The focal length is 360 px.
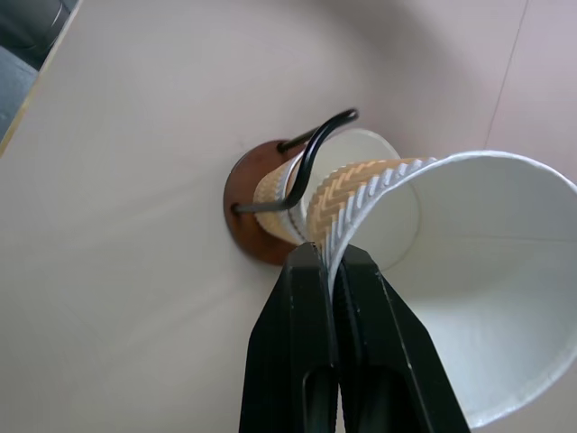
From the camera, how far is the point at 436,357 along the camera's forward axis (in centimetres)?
6.1

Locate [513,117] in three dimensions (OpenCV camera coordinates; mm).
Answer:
(291, -125, 447)

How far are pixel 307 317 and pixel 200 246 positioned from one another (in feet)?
0.737

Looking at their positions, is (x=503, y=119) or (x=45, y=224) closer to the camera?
(x=45, y=224)

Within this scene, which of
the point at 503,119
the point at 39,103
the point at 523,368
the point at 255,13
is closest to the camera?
the point at 523,368

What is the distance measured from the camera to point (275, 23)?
30.1cm

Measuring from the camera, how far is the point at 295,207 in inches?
7.24

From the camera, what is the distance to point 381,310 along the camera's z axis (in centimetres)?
6.5

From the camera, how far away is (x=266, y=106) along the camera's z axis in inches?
11.64

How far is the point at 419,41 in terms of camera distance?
376 mm

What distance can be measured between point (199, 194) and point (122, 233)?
6.2cm

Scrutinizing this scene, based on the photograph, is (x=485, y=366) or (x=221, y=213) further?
(x=221, y=213)

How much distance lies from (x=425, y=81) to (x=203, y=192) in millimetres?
271

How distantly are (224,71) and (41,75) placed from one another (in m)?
0.124

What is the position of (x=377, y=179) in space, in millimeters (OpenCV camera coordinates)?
(21, -8, 80)

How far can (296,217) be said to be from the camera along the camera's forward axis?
18.7 centimetres

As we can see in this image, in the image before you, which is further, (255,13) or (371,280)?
(255,13)

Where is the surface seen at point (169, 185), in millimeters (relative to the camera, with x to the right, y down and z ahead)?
(-85, -23, 263)

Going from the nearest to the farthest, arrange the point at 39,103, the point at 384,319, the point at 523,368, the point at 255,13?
the point at 384,319 < the point at 523,368 < the point at 39,103 < the point at 255,13

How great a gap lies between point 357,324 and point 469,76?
17.50 inches

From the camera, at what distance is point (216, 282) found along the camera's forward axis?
0.931ft

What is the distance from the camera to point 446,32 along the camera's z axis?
0.395 metres

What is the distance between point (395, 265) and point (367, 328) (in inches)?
3.58
